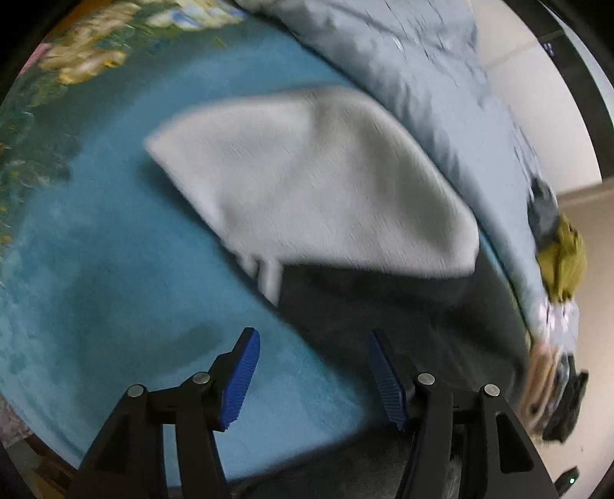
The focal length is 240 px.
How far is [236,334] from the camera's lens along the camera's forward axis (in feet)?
0.500

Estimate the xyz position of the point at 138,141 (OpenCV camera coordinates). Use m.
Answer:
(-0.140, -0.104, 0.133)

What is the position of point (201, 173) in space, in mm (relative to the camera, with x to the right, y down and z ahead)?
(-73, -64, 137)

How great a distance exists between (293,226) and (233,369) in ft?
0.333

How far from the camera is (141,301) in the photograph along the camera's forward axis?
0.128 m

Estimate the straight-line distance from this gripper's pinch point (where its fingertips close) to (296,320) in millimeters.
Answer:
41

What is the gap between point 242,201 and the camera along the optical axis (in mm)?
150

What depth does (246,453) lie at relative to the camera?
0.138 meters

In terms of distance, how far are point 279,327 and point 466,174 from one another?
0.317 meters

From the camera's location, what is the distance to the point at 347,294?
179 millimetres

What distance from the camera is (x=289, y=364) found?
164 mm

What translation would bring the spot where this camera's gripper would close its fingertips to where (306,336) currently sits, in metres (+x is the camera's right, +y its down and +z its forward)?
(-0.003, 0.016, 0.041)

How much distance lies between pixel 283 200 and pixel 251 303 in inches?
2.92

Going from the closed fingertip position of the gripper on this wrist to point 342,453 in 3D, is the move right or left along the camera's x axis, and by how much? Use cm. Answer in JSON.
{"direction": "right", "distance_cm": 3.0}

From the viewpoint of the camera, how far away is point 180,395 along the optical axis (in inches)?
2.53

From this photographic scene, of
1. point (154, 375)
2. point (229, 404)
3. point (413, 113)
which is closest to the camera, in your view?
point (229, 404)

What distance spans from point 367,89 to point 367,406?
0.367 m

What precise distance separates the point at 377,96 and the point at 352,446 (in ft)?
1.309

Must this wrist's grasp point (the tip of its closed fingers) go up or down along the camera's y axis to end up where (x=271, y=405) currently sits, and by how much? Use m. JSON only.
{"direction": "down", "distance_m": 0.067}

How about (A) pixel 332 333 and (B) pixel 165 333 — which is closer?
(B) pixel 165 333

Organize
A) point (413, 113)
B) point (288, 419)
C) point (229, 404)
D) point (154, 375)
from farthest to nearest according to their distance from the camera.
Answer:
point (413, 113) → point (288, 419) → point (154, 375) → point (229, 404)

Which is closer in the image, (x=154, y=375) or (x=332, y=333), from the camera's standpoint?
(x=154, y=375)

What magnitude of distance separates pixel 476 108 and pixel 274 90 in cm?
47.4

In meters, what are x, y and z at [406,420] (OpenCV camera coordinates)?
(0.031, 0.049, 0.060)

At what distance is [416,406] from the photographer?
0.208 feet

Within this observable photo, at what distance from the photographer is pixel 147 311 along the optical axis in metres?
0.129

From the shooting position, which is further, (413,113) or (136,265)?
(413,113)
